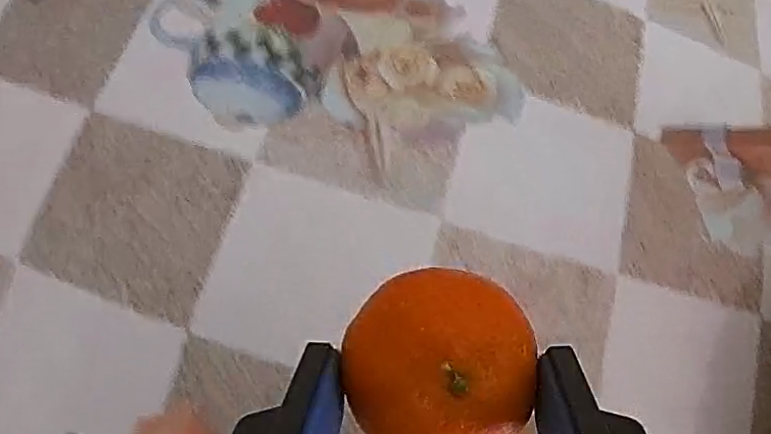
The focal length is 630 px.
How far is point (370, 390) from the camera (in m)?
0.112
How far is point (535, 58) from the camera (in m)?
0.249
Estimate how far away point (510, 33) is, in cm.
25.1
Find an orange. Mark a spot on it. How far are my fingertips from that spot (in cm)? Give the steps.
Where the fingertips would meet: pixel (430, 358), depth ≈ 13.1 cm
Orange: pixel (439, 363), depth ≈ 10.8 cm
Forward = object depth − fingertip depth = 10.8 − 13.1 = -2.3 cm
Right of the fingertips ≈ 0.2 cm
Down from the fingertips ≈ -0.5 cm
Total distance = √(forward² + right² + down²) = √((-2.3)² + 0.2² + (-0.5)²) = 2.4 cm
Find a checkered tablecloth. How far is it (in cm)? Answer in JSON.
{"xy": [136, 192], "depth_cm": 19.7}
